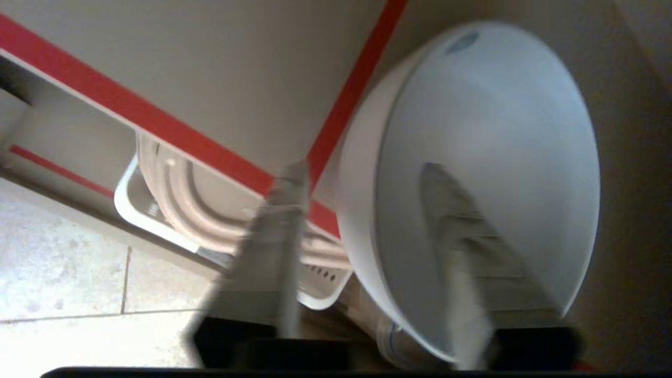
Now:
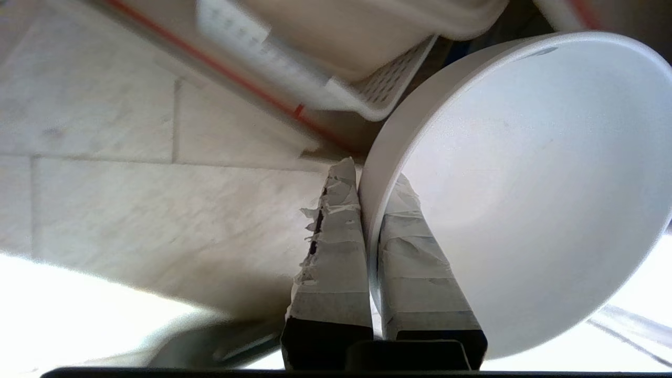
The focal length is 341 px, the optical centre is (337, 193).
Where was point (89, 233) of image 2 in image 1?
out of view
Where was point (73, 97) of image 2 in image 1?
[14, 258]
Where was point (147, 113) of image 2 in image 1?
[97, 265]
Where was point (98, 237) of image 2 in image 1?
out of view
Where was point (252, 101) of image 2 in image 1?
[202, 262]
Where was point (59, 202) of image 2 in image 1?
out of view
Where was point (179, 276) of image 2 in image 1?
out of view
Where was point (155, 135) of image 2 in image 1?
[103, 287]
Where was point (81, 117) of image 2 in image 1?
[21, 278]
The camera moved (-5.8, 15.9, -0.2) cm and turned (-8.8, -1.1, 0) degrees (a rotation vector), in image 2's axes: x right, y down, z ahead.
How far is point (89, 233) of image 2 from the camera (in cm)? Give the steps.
Match in image 1: out of view, so can't triangulate
Depth by eye ≈ 52.8 cm
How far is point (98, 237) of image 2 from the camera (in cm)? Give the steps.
Match in image 1: out of view, so can't triangulate
Depth by eye ≈ 53.4 cm
